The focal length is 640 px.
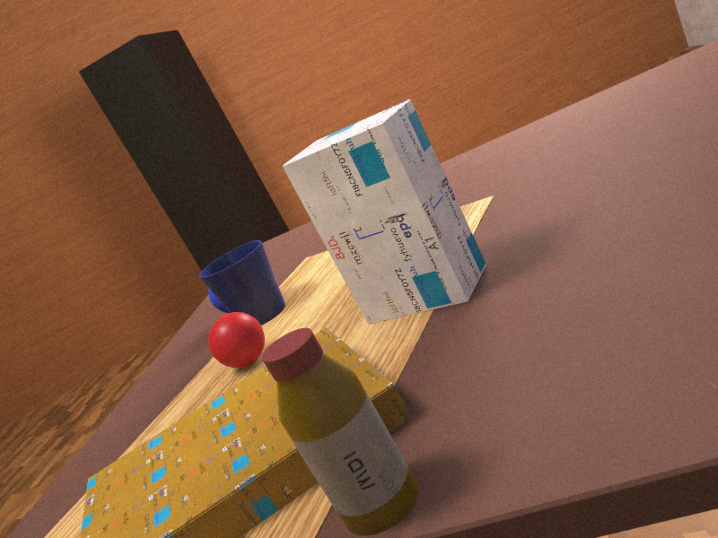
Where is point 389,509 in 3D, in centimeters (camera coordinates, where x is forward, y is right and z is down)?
(34.9, 1.7, 13.0)

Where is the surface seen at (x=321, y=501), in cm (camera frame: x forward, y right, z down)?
(39.9, -2.3, 14.4)

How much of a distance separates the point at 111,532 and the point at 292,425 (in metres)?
0.185

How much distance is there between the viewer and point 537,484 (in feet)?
1.079

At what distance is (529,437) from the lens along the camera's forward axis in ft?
1.192

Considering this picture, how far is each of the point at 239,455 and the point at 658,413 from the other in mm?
264

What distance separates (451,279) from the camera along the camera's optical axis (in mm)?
547

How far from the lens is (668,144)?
2.171 feet

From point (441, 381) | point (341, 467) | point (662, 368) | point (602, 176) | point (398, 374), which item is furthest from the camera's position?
point (602, 176)

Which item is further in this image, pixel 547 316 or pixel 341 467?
pixel 547 316

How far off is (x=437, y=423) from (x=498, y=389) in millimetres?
45

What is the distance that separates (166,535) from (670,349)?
320 millimetres

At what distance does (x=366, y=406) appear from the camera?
0.344 metres

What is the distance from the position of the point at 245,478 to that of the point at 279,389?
102mm

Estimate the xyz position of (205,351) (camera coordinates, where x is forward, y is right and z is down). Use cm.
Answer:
(77.1, -18.3, 9.9)

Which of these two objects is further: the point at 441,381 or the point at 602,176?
the point at 602,176

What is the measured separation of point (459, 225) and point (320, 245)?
1.364ft

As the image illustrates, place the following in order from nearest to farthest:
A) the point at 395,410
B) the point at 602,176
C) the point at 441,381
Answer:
the point at 395,410 < the point at 441,381 < the point at 602,176

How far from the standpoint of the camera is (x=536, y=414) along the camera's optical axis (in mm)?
378

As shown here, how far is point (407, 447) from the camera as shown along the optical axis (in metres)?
0.409

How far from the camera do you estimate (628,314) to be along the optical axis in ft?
1.395

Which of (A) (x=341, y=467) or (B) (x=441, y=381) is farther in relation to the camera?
(B) (x=441, y=381)

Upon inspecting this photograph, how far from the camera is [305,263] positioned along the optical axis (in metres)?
0.910
